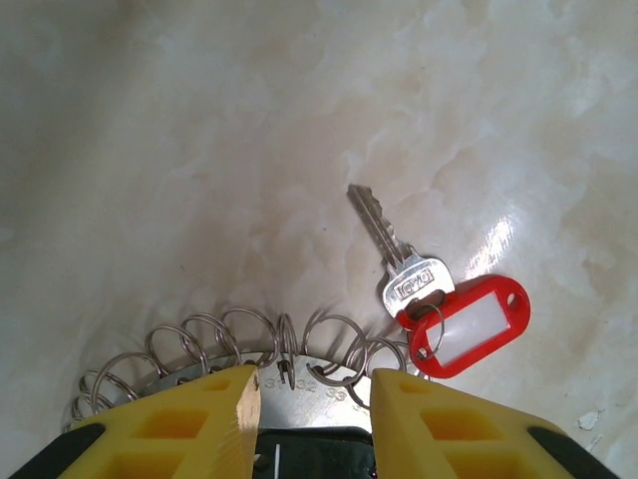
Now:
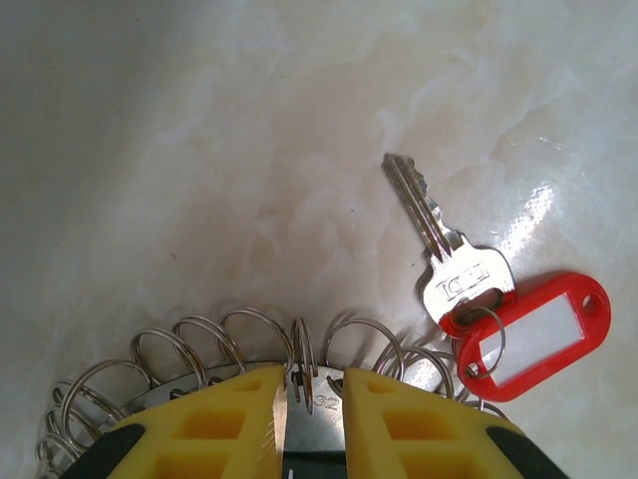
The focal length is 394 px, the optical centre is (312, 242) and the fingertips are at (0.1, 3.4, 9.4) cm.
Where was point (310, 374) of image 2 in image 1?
[293, 362]
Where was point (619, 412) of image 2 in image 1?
[544, 390]
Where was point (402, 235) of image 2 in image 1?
[364, 247]
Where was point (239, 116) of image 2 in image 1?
[235, 156]
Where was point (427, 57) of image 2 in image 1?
[379, 111]
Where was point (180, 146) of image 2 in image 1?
[188, 180]
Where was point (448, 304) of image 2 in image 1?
[402, 303]
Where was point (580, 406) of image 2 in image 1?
[513, 385]
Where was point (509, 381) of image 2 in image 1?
[452, 362]
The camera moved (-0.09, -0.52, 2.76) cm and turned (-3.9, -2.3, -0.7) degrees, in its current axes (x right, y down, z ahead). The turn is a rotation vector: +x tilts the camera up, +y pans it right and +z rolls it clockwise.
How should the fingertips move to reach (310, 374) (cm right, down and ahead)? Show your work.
Same point in image 1: (293, 362)
Lens distortion: small
Without the rotation = (293, 362) rotated by (3.9, 2.3, 0.7) degrees = (308, 333)
Disparity in y = 333 − 374 = -41 px
Pixels from centre = 333 − 242 = 91 px
Depth = (focal length × move down − pixels from centre × move ahead) ÷ disparity = (394 × (-0.52) − 91 × 2.76) ÷ (-41) = (-204.88 − 251.16) ÷ (-41) = -456.04 ÷ (-41) = 11.1 cm
Right of the camera = (x − centre x) × depth ÷ focal length = (310 − 312) × 11.1 ÷ 394 = -0.1 cm
Down from the camera = (y − centre y) × depth ÷ focal length = (374 − 242) × 11.1 ÷ 394 = 3.7 cm
From the fingertips = (right, down, depth) − fingertips = (-0.1, 3.7, 11.1) − (0.1, 3.4, 9.4) = (-0.2, 0.3, 1.7) cm
Between the fingers? maybe
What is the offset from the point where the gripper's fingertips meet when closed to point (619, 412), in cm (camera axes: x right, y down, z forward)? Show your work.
Same point in image 1: (544, 390)
Lens distortion: small
Without the rotation = (544, 390) rotated by (3.9, 2.3, 0.7) degrees = (558, 366)
Disparity in x = 558 − 619 = -61 px
Pixels from centre = 558 − 312 = 246 px
Depth = (focal length × move right − pixels from centre × move ahead) ÷ disparity = (394 × (-0.09) − 246 × 2.76) ÷ (-61) = (-35.46 − 678.96) ÷ (-61) = -714.42 ÷ (-61) = 11.7 cm
Right of the camera ≈ 9.3 cm
Down from the camera ≈ 5.1 cm
From the fingertips = (right, down, depth) − fingertips = (9.3, 5.1, 11.7) − (0.1, 3.4, 9.4) = (9.2, 1.7, 2.3) cm
Between the fingers? no
